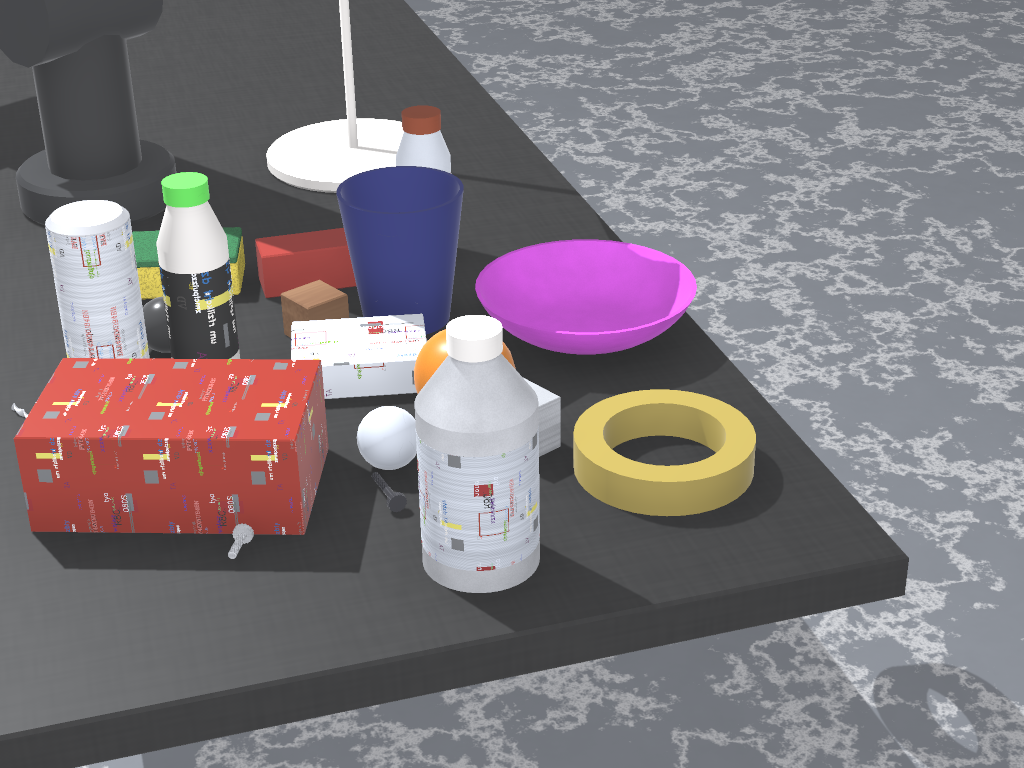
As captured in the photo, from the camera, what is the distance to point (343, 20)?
142.5 cm

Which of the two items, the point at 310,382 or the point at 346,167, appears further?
the point at 346,167

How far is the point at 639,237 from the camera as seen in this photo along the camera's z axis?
3.030 m

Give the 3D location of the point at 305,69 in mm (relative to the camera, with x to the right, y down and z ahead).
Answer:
(-218, -333, 1730)

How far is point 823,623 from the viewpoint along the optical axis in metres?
2.000

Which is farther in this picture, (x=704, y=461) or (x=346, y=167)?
(x=346, y=167)

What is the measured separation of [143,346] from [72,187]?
321 mm

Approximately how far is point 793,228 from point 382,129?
1.663 metres

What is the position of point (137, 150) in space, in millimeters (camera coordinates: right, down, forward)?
(-319, -199, 1392)

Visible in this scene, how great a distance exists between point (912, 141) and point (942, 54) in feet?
2.037

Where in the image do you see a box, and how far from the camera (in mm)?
(175, 446), 935 mm

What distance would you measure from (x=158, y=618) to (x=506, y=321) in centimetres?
34.4

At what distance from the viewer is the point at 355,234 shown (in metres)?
1.146

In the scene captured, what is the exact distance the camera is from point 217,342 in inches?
43.80

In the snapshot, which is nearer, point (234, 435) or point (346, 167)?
point (234, 435)

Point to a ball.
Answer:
(387,437)

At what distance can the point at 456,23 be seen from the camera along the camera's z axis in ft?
13.951

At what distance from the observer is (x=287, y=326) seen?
1.180m

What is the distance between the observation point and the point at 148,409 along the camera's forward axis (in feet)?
3.159
